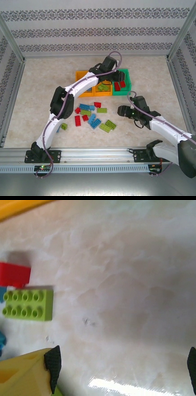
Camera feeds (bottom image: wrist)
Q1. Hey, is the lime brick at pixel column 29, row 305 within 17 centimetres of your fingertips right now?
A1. yep

